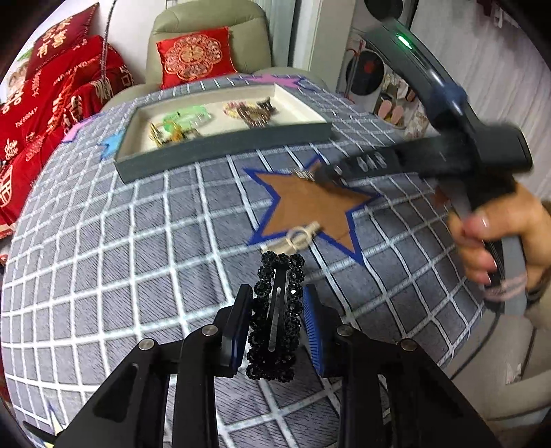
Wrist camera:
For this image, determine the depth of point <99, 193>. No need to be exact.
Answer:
about 19 centimeters
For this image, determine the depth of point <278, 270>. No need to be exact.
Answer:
about 13 centimeters
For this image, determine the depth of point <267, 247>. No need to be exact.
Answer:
about 18 centimeters
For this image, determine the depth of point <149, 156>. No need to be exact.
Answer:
about 20 centimeters
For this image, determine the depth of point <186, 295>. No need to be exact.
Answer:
about 15 centimeters
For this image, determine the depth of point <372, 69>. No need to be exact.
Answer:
about 137 centimeters
